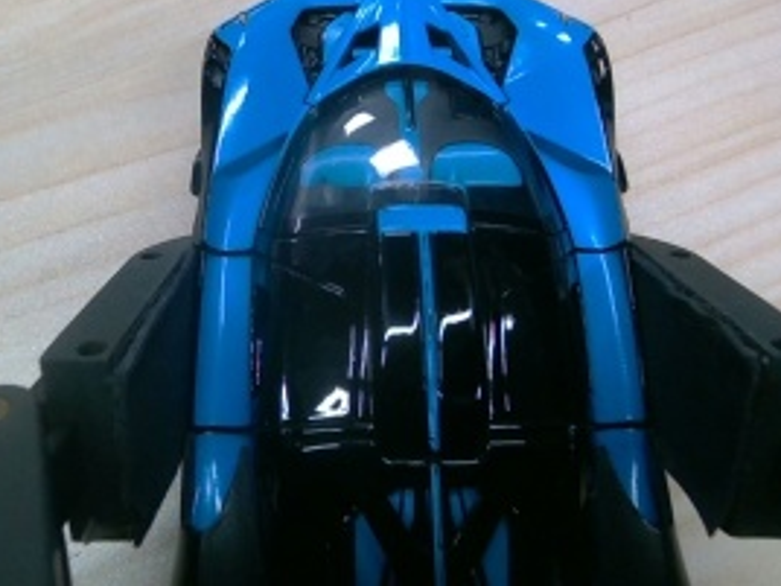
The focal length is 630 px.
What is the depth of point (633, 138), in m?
0.126
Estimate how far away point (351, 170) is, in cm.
8.7
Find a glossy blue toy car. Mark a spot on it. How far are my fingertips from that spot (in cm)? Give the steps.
Where the fingertips would meet: at (401, 278), depth ≈ 11.4 cm
Glossy blue toy car: at (421, 447), depth ≈ 7.6 cm
Ahead = object depth - fingertip depth = 7.6 - 11.4 = -3.8 cm
Right of the fingertips ≈ -0.1 cm
Down from the fingertips ≈ 1.8 cm
Total distance = √(ahead² + right² + down²) = √((-3.8)² + (-0.1)² + 1.8²) = 4.2 cm
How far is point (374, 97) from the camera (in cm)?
9.0
